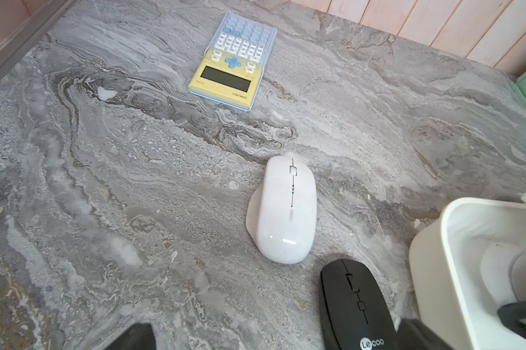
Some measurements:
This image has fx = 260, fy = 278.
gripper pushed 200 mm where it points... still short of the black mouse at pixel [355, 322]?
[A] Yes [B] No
[B] No
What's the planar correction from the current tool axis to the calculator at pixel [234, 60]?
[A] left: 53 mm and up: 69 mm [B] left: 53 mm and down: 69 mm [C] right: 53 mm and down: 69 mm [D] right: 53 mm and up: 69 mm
[A] left: 53 mm and up: 69 mm
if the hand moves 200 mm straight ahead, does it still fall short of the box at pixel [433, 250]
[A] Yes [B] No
[B] No
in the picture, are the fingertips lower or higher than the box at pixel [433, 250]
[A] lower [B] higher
[A] lower
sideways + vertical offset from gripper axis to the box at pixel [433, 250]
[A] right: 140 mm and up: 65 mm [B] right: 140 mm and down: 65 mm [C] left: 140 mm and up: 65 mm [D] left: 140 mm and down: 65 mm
[B] right: 140 mm and down: 65 mm
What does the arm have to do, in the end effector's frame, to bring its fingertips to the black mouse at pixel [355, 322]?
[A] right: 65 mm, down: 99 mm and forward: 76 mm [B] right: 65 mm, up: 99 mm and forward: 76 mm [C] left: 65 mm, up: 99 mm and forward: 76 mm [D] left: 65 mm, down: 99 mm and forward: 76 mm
[A] right: 65 mm, down: 99 mm and forward: 76 mm
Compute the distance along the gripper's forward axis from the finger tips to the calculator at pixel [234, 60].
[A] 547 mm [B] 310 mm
[B] 310 mm
